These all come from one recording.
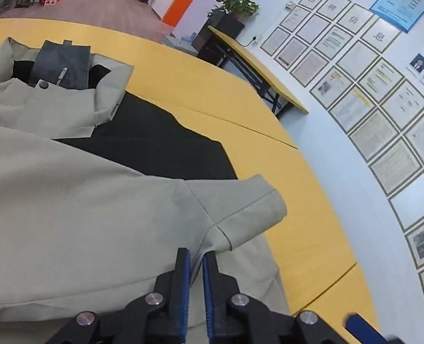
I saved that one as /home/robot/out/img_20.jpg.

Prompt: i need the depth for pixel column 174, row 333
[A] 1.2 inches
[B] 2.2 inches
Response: B

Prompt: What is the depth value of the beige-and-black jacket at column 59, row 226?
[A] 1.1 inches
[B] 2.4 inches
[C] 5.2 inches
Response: C

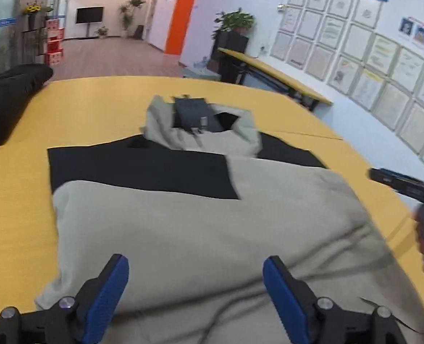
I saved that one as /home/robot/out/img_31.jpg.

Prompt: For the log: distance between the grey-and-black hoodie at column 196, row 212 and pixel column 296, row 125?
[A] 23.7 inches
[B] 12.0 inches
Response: A

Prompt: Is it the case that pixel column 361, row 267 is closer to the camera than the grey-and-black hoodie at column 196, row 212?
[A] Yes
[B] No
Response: B

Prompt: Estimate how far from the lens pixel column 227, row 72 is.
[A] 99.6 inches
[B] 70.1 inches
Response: A

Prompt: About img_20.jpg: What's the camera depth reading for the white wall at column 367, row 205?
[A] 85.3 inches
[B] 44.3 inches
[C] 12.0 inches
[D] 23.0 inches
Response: B

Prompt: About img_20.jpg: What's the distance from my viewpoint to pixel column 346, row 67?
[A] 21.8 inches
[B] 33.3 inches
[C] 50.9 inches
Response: C

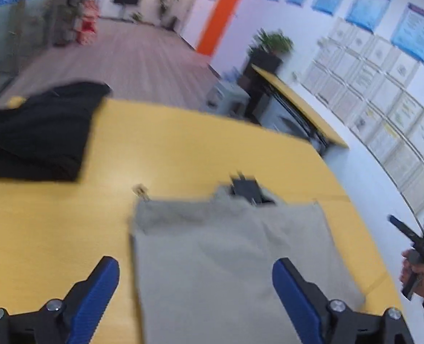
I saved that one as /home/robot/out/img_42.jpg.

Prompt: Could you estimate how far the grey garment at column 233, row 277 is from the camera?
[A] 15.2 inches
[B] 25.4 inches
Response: A

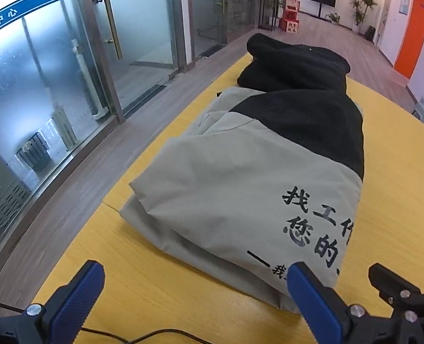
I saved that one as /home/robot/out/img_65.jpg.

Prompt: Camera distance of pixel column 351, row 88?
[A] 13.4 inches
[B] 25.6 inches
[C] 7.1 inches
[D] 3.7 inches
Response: B

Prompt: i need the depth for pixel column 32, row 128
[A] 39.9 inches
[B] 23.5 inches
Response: A

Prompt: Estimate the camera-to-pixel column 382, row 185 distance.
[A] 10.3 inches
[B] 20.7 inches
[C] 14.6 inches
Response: C

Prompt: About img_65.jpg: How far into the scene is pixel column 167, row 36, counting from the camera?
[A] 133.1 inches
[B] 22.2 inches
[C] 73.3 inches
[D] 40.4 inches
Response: C

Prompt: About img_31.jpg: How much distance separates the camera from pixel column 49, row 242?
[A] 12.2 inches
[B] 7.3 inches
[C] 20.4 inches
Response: B

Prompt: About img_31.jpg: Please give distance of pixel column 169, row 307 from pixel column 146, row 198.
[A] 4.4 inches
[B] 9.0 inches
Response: A

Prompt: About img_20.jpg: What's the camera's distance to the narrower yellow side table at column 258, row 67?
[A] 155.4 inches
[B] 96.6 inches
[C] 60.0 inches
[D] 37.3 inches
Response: C

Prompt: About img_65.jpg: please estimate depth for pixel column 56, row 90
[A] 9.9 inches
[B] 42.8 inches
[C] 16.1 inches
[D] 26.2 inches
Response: B

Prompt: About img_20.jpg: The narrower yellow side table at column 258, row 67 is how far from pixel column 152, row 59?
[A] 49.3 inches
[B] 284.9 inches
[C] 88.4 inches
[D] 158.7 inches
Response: A

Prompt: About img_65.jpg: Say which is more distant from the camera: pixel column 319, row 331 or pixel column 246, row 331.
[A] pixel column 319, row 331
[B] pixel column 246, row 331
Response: B

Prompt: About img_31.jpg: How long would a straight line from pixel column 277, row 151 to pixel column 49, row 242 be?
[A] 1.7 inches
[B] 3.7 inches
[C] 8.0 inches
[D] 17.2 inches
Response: D

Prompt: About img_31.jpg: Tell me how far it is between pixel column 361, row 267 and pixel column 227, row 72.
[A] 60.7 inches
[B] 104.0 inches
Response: B

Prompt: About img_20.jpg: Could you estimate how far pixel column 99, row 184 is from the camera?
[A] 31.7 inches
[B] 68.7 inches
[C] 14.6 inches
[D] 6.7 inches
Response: D

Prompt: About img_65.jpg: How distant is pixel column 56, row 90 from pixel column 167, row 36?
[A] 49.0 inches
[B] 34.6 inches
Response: A

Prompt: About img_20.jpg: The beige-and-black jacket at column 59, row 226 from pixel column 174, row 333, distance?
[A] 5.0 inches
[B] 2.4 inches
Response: A

